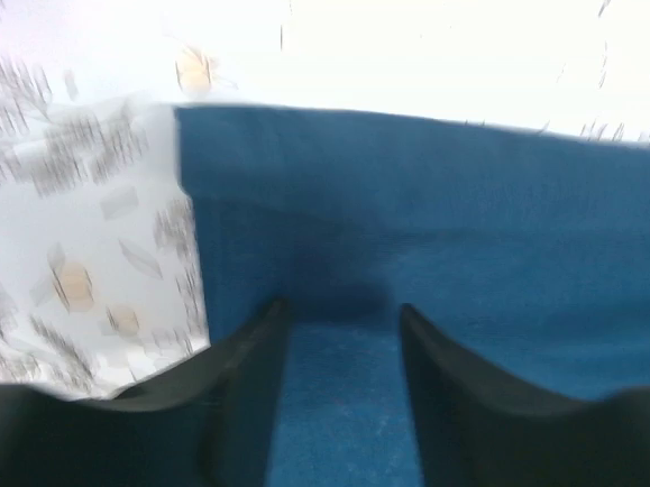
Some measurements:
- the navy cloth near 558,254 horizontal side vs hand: right
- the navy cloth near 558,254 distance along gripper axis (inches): 0.8
